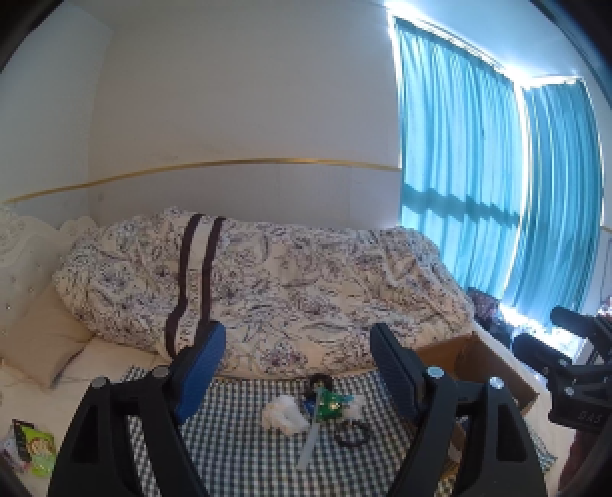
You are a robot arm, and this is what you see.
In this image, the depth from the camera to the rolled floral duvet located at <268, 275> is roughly 83 cm.
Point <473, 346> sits 45 cm from the camera.
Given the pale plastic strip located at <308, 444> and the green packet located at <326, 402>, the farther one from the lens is the green packet.
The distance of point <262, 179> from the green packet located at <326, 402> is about 110 cm.
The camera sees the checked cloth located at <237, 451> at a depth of 36 cm.
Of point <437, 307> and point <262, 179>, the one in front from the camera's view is point <437, 307>.
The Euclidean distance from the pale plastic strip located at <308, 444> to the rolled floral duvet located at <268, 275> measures 57 cm.
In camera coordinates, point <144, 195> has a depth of 116 cm.
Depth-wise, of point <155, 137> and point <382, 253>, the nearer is point <382, 253>.
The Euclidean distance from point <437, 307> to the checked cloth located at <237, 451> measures 69 cm.
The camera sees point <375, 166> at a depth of 124 cm.
